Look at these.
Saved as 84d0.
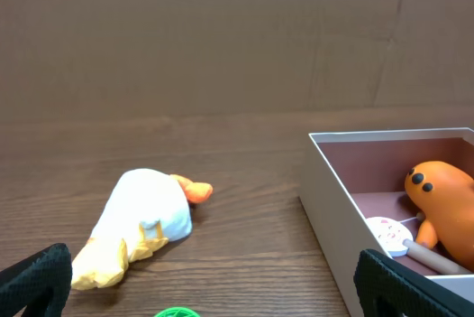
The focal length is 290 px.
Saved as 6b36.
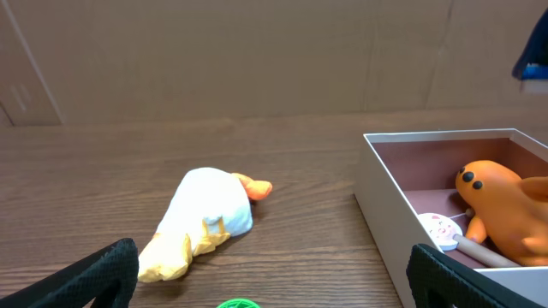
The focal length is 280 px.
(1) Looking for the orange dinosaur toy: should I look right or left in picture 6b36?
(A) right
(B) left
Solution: (A)
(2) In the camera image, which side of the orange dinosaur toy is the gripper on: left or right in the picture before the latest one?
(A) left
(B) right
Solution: (A)
